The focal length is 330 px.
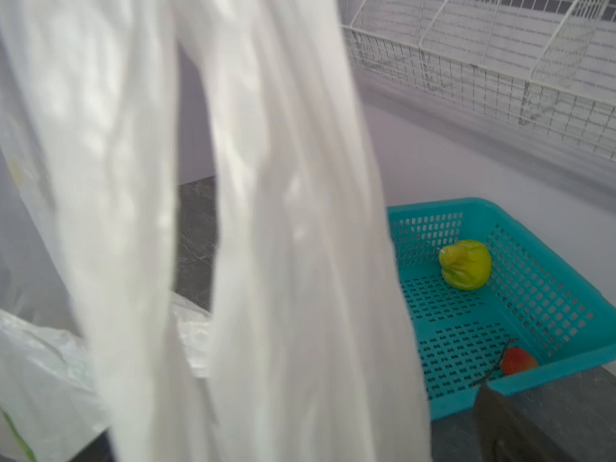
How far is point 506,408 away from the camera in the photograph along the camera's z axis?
0.260 ft

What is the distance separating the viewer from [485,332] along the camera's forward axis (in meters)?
0.444

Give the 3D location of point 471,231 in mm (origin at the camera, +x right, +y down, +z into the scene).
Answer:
(265, 1, 512)

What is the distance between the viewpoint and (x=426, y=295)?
48.9cm

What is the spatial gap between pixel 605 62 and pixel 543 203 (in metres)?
0.174

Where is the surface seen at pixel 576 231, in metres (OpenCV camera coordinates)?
(0.364, 0.000, 0.424)

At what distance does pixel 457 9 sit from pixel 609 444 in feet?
1.757

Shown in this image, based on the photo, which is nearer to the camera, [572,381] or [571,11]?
[571,11]

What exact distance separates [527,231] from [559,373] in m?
0.218

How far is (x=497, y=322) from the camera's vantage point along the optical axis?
457mm

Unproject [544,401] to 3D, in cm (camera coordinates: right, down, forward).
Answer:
(28.3, 19.1, 38.0)

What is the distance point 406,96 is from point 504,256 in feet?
0.995

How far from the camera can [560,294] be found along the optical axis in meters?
0.398

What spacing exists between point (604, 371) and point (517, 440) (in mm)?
493

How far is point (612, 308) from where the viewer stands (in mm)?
350

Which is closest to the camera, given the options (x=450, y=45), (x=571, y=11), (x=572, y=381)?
(x=571, y=11)

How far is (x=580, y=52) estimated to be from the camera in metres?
0.346

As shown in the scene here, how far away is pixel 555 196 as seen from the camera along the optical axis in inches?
17.03

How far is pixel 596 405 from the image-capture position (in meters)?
0.378

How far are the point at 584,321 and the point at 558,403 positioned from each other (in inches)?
3.82

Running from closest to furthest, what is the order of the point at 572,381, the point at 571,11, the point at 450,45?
1. the point at 571,11
2. the point at 572,381
3. the point at 450,45
